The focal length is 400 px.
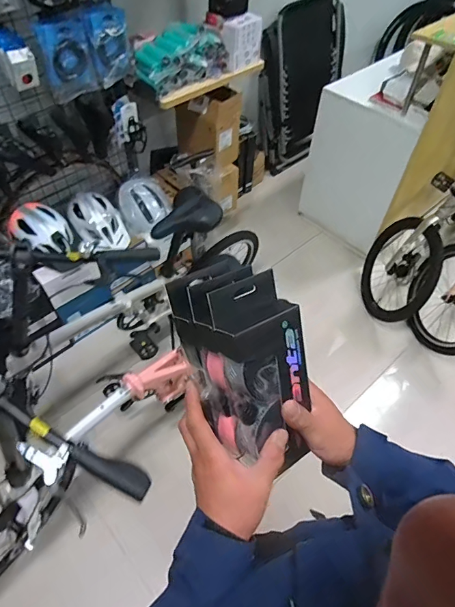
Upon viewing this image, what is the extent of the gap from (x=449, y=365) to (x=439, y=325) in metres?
0.19

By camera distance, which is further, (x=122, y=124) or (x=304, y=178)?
(x=304, y=178)

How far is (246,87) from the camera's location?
2175 mm

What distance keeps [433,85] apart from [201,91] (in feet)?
2.87

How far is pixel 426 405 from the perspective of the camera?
1.86 metres

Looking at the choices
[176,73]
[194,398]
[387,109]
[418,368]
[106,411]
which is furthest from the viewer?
[418,368]

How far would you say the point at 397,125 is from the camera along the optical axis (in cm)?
165.7

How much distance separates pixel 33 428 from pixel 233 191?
1613mm

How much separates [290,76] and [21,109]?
1.48 metres

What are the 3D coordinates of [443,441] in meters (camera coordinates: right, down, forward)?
(0.990, 0.635, 1.827)

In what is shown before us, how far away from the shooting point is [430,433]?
6.083 ft

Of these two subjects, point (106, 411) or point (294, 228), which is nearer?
point (106, 411)

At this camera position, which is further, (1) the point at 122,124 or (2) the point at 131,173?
(2) the point at 131,173

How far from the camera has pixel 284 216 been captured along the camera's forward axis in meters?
2.39

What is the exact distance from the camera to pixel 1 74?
4.124 ft

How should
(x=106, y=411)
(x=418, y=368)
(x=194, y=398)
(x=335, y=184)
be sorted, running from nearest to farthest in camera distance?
(x=194, y=398) → (x=106, y=411) → (x=418, y=368) → (x=335, y=184)

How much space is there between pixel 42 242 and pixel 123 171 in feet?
1.92

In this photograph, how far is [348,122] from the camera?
5.974 feet

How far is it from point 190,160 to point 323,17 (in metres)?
1.23

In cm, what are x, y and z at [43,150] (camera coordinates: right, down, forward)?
(-67.1, -55.7, 144.0)

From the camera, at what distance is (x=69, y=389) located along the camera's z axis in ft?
5.48

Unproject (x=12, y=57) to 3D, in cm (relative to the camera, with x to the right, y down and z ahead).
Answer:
(-62.0, -70.8, 114.6)

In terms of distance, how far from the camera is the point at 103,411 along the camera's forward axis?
105.5 cm
